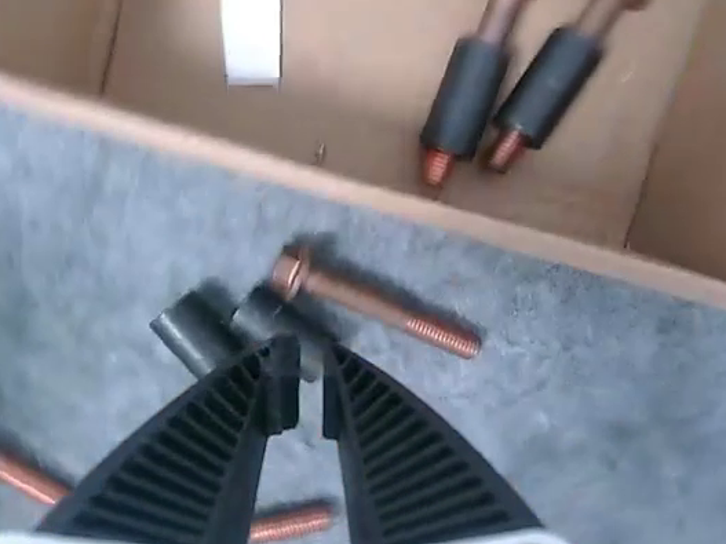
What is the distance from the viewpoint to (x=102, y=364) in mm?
213

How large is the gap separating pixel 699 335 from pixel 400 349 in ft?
0.345

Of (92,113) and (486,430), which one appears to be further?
(486,430)

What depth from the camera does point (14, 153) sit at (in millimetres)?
201

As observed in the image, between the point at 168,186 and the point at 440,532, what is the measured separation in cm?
15.6

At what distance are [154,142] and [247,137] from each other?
0.218 feet

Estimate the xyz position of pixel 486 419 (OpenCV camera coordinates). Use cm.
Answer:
(4.4, 5.2, 22.3)

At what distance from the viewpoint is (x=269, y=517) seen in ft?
0.726

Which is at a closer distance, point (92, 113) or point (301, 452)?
point (92, 113)

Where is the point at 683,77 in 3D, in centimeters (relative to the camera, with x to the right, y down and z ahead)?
(10.5, -6.4, 20.4)

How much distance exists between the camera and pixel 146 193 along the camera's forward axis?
0.674ft

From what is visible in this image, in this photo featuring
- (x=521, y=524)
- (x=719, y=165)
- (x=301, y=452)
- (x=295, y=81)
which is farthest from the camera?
(x=301, y=452)

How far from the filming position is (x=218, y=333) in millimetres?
201

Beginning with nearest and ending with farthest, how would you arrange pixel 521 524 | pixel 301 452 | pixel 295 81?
pixel 521 524, pixel 295 81, pixel 301 452

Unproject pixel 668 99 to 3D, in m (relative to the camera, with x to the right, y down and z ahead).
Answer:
(0.101, -0.057, 0.207)

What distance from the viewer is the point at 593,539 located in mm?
233

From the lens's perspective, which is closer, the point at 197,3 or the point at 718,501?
the point at 197,3

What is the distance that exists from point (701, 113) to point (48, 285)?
0.217m

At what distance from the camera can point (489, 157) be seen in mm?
200

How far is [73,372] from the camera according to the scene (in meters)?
0.213

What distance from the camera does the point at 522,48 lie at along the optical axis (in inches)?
7.96

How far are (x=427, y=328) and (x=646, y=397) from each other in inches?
3.34

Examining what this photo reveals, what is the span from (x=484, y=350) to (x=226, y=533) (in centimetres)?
14.4
